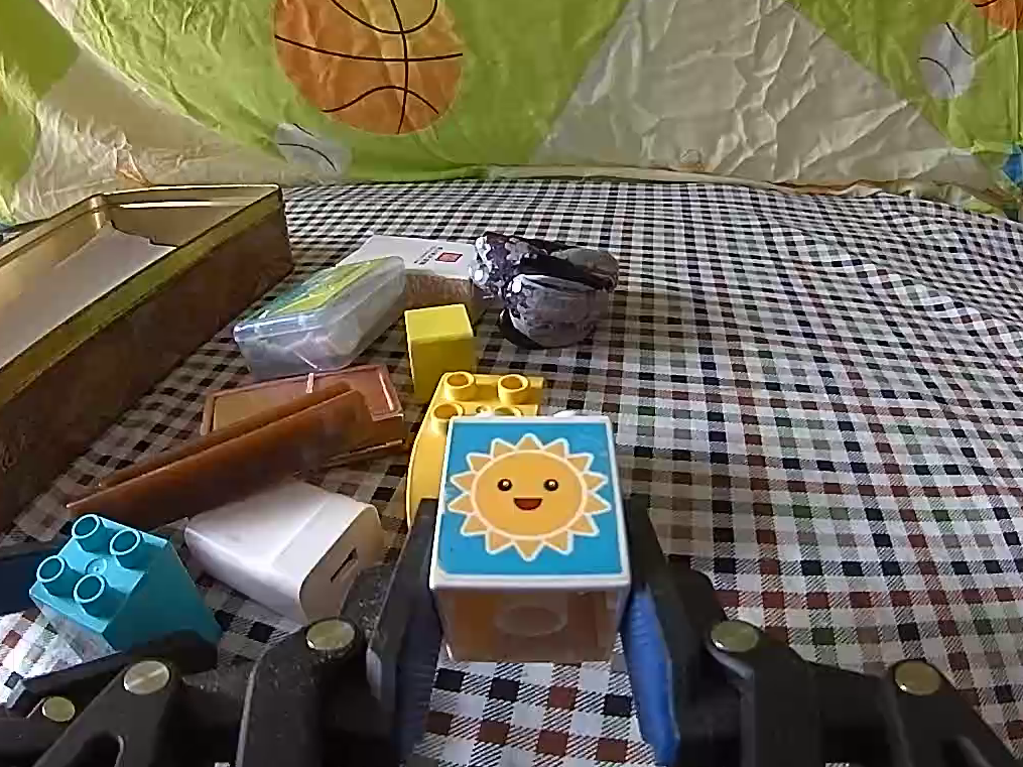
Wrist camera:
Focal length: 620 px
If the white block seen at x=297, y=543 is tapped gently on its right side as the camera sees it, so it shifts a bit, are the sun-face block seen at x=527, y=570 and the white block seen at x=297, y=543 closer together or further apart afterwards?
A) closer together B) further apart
B
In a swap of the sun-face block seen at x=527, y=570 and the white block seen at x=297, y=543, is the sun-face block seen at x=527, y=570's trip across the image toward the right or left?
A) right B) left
B
